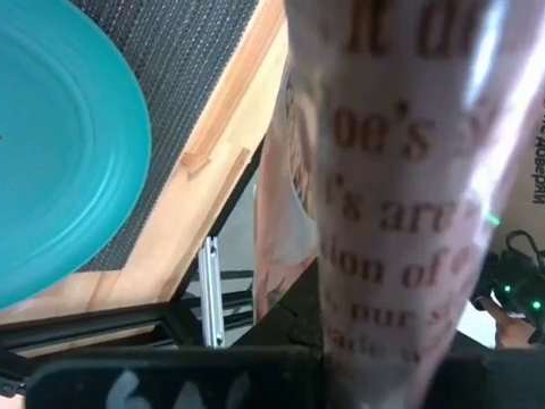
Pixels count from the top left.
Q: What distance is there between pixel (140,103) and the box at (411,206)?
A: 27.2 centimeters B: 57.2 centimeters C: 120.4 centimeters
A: A
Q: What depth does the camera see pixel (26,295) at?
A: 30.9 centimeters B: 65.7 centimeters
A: A
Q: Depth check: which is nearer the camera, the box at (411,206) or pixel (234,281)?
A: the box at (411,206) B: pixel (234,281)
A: A
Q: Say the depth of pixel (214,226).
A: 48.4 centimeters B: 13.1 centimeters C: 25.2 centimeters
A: A
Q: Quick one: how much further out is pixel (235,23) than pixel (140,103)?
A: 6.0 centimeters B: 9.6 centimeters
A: A
